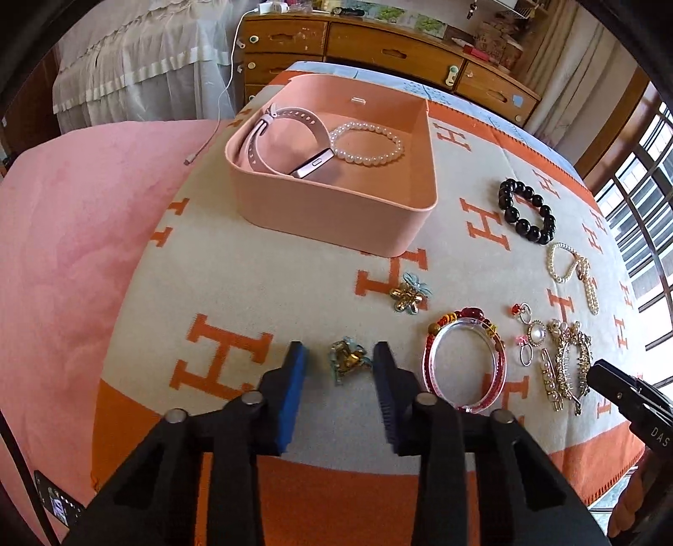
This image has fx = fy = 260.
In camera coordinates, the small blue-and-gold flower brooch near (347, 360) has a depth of 127 mm.
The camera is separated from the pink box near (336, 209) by 133 mm.
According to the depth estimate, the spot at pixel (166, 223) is 153 mm from the camera.
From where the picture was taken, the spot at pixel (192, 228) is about 153 mm away.
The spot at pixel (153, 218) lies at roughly 300 mm from the camera.
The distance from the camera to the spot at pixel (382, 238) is 145 mm.
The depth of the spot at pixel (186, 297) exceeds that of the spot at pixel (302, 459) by 28 mm.
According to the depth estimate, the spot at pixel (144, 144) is 378 mm from the camera.
